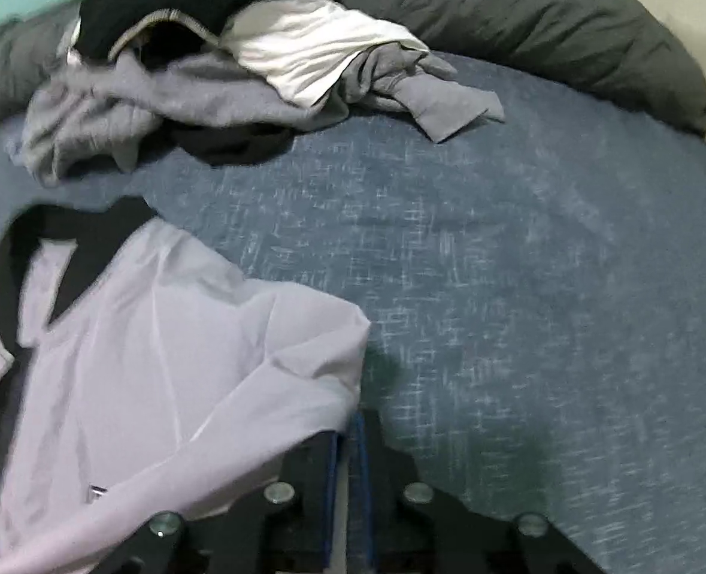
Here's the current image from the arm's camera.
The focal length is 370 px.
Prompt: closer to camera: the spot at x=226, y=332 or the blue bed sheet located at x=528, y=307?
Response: the spot at x=226, y=332

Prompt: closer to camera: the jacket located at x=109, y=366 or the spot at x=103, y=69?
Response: the jacket located at x=109, y=366

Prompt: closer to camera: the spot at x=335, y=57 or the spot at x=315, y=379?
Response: the spot at x=315, y=379

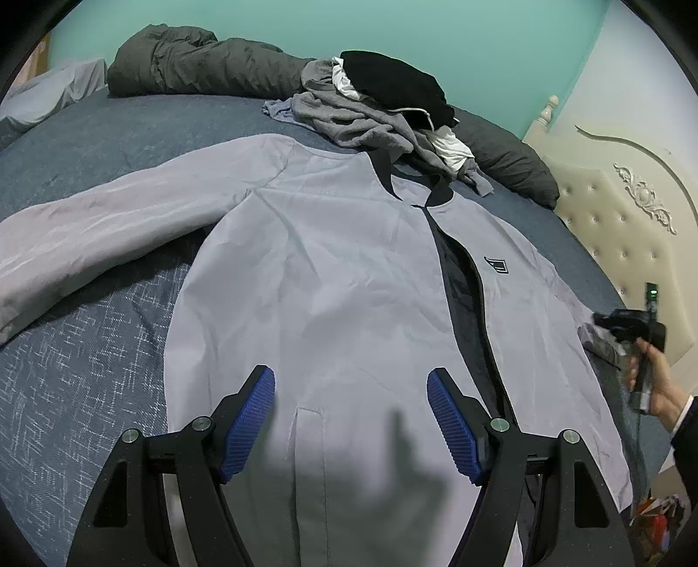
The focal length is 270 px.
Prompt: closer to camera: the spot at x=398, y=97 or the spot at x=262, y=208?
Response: the spot at x=262, y=208

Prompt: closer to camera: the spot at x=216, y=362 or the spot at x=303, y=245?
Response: the spot at x=216, y=362

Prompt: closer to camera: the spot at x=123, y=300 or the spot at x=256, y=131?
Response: the spot at x=123, y=300

